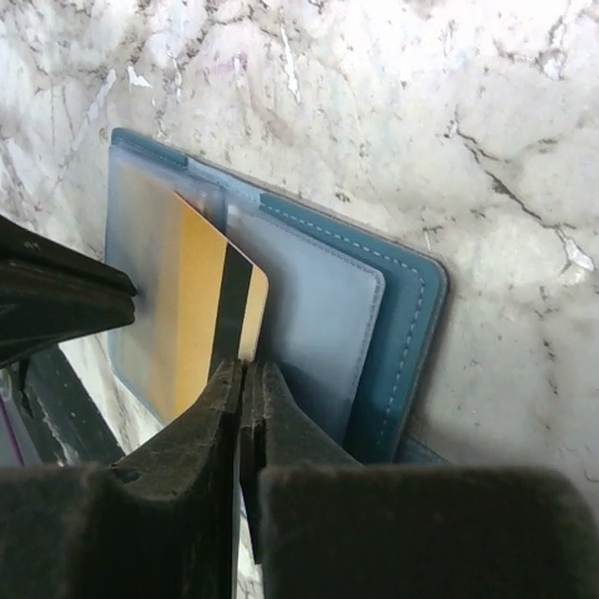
To centre the tan-gold credit card @ (199, 281) in the photo, should the camera be panned left or right? left
To hold on to the blue cover @ (416, 275) for as long as possible while panning, which way should the camera go, left or right? right
If only the left half of the picture were blacked out, would the blue cover @ (416, 275) be mostly blacked out too? no
If each half of the frame held a separate inventory, which half's inventory, left or right, would contain the tan-gold credit card @ (199, 281)? left
